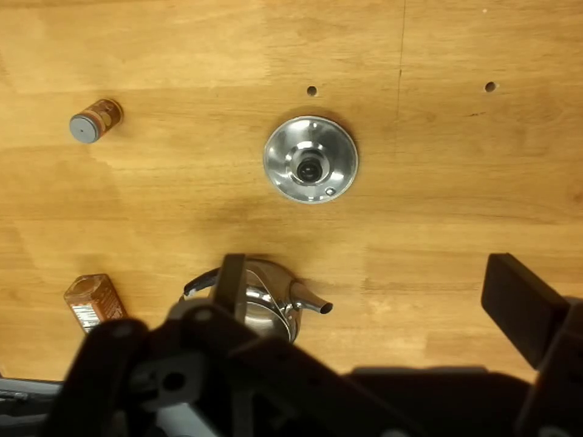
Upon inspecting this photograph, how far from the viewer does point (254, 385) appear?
3.43 inches

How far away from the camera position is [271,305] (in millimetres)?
457

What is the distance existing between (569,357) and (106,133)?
1.541 feet

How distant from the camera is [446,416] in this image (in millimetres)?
83

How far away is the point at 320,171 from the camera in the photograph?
1.422ft

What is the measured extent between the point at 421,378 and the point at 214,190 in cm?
41.6

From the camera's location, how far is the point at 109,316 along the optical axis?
0.567 metres

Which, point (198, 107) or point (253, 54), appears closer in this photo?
point (253, 54)

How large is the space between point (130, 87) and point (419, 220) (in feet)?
1.072

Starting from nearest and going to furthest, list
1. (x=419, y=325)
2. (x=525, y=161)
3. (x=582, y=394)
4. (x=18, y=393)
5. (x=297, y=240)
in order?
(x=582, y=394), (x=525, y=161), (x=297, y=240), (x=419, y=325), (x=18, y=393)

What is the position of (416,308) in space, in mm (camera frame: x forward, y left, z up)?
(544, -153, -109)

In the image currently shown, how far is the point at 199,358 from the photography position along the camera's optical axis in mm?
107

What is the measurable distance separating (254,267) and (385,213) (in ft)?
0.505

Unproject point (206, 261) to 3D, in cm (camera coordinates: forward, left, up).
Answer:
(54.4, 10.4, -5.3)

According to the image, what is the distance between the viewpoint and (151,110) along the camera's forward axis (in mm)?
450

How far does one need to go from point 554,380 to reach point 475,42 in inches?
14.43

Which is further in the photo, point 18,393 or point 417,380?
point 18,393

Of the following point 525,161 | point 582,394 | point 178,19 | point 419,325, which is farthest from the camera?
point 419,325

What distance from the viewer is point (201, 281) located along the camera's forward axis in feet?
1.587

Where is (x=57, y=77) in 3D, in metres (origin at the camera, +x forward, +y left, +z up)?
(0.442, 0.233, 0.140)

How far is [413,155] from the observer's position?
443 mm

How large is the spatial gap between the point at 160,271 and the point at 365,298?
0.258 metres
